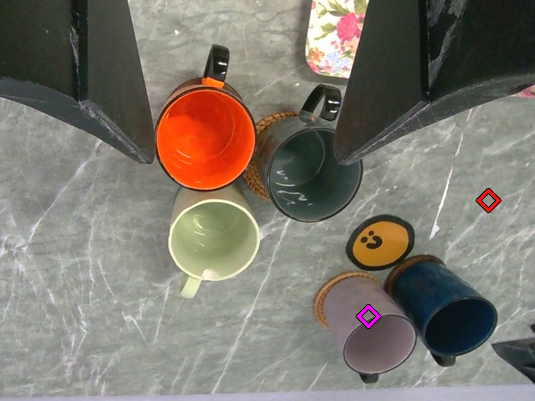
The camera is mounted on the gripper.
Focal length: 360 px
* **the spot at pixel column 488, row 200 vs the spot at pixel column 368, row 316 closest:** the spot at pixel column 368, row 316
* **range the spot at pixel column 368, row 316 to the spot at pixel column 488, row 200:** 0.230 m
